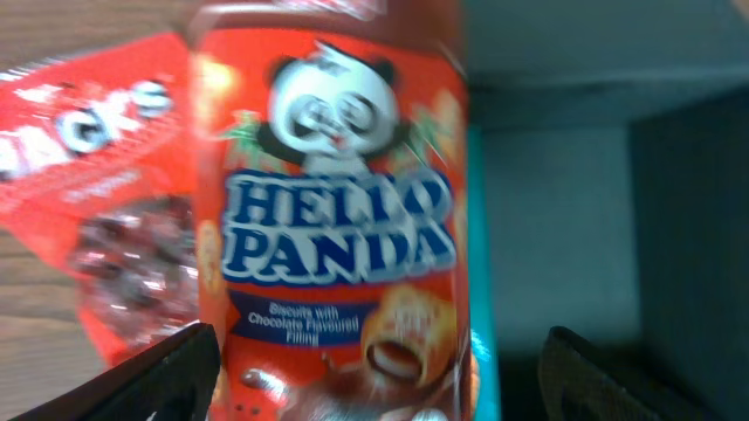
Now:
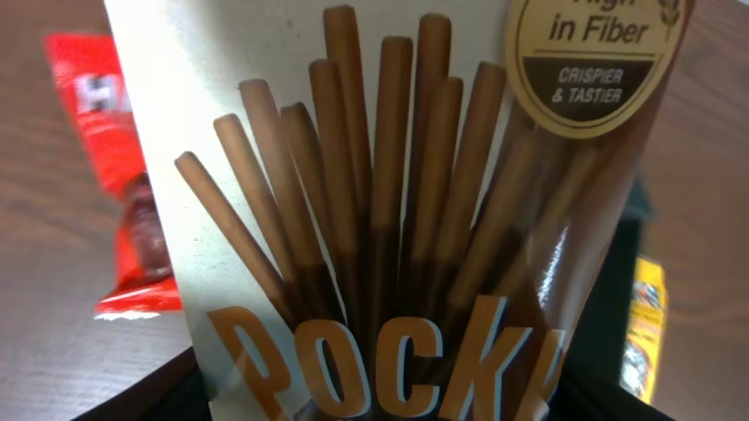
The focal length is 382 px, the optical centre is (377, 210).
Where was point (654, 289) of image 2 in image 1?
out of view
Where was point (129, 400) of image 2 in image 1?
on the gripper
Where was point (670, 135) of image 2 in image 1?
out of view
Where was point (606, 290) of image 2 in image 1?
[727, 204]
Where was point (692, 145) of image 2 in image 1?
out of view
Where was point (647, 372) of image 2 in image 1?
out of view
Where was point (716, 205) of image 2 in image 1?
out of view
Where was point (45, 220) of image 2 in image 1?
[21, 315]
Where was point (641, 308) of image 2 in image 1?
out of view
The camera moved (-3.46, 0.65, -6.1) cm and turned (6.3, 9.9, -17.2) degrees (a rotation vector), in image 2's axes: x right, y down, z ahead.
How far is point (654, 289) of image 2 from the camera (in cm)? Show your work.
Match in image 1: out of view, so can't triangulate
Depth by eye ≈ 33.8 cm
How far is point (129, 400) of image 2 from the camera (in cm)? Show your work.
Match in image 1: it moves with the camera, so can't triangulate
Depth by eye ≈ 5.8 cm
